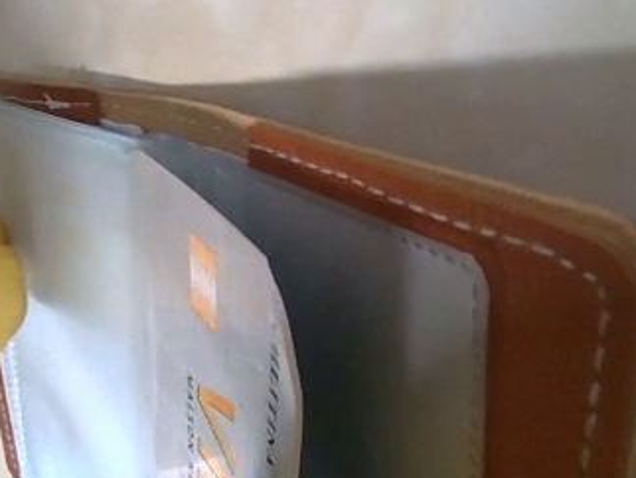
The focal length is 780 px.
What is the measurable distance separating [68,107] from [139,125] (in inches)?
0.74

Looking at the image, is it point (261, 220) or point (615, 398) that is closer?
point (615, 398)

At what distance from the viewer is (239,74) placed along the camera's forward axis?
4.35 inches

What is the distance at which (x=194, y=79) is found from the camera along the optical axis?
0.384 feet

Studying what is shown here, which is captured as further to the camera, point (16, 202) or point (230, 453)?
point (16, 202)

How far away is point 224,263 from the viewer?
0.324 ft

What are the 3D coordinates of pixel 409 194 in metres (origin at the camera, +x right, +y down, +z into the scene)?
(0.010, -0.005, 0.088)

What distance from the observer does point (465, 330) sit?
0.085 metres

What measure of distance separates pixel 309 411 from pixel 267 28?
0.053 metres

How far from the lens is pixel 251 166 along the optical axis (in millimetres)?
104

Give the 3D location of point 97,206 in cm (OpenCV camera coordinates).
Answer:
(-3.6, -0.5, 12.6)

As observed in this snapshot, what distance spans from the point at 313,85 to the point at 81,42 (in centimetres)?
5.2

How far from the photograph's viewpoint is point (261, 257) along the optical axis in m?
0.091

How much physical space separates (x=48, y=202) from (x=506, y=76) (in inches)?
3.46

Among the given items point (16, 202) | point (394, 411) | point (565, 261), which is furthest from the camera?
point (16, 202)

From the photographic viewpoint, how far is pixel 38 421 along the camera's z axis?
16.7cm

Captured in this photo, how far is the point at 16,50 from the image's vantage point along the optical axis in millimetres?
147

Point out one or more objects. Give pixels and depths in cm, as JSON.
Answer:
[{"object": "card holder", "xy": [544, 336], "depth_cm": 7.8}, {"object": "white credit card", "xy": [214, 356], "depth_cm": 10.5}]
